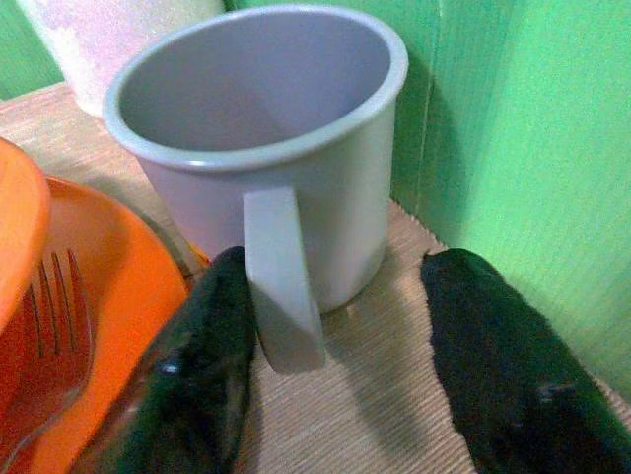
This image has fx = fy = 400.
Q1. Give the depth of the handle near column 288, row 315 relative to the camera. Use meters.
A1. 0.081 m.

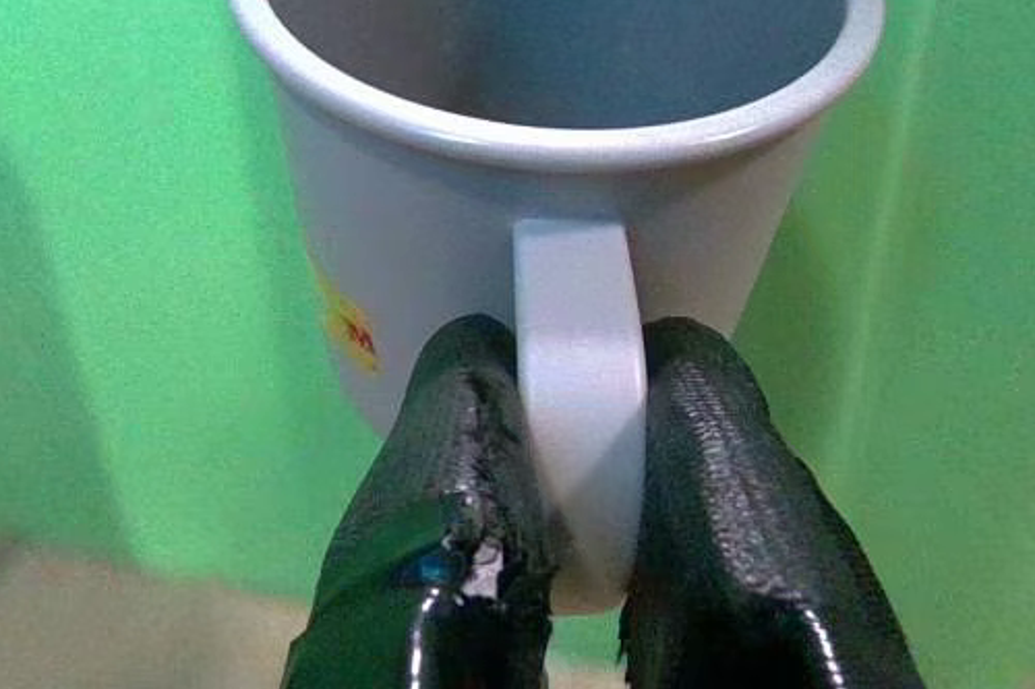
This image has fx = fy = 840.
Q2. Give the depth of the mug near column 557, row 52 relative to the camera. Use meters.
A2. 0.168 m.

